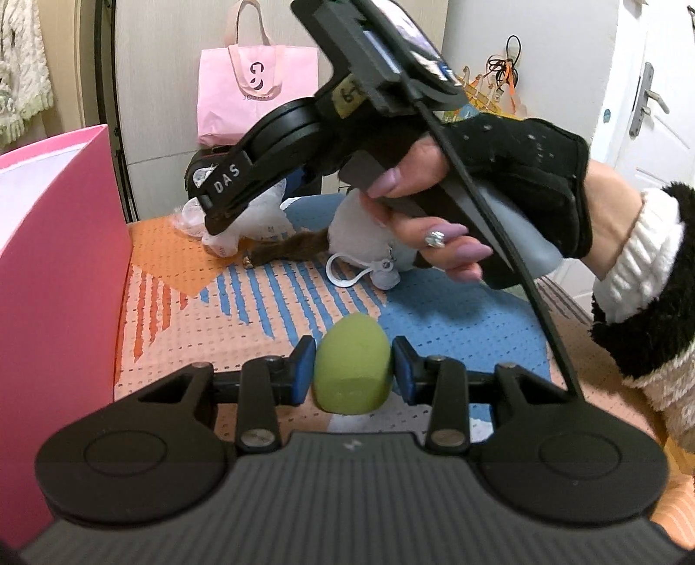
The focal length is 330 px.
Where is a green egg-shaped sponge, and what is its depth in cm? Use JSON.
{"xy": [353, 356], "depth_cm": 13.4}
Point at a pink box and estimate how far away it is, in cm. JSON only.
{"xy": [78, 300], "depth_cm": 11.5}
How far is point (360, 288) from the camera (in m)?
0.229
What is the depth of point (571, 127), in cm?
58.6
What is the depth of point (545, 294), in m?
0.248
